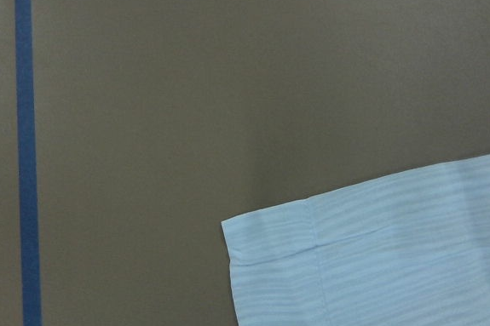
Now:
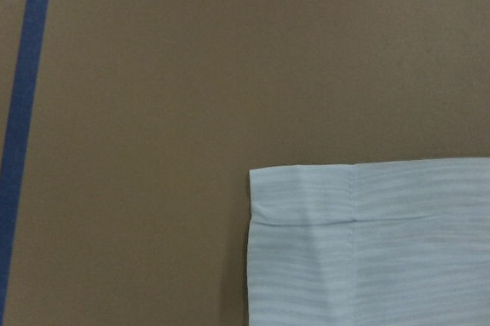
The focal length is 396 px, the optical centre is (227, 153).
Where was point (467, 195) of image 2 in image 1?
[411, 203]
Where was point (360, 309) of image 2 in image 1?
[336, 321]
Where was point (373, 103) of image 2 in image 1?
[313, 142]
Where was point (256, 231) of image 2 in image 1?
[235, 273]
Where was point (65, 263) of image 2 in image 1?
out of view
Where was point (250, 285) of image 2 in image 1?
[240, 319]
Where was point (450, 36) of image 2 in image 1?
[369, 68]
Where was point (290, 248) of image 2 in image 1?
[266, 281]
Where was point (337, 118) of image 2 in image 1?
[285, 162]
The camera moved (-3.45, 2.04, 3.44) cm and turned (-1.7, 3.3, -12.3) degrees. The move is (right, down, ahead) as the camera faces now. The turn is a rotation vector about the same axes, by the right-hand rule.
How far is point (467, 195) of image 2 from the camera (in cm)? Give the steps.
In image 1: (411, 203)
Lens distortion: small
With the camera's turn undone = (411, 203) rotated by (1.7, -3.3, 12.3) degrees = (370, 225)
Shift in x = 370 - 467 = -97 px
Pixels from centre = 370 - 227 = 143 px
Depth = (focal length * move right - pixels from centre * move ahead) / shift = (396 * (-3.45) - 143 * 3.44) / (-97) = (-1366.2 - 491.92) / (-97) = -1858.12 / (-97) = 19.2 cm
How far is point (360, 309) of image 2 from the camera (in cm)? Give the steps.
In image 1: (336, 321)
Lens distortion: small
With the camera's turn undone = (336, 321) rotated by (1.7, -3.3, 12.3) degrees = (275, 322)
Shift in x = 275 - 360 = -85 px
Pixels from centre = 275 - 227 = 48 px
Depth = (focal length * move right - pixels from centre * move ahead) / shift = (396 * (-3.45) - 48 * 3.44) / (-85) = (-1366.2 - 165.12) / (-85) = -1531.32 / (-85) = 18.0 cm
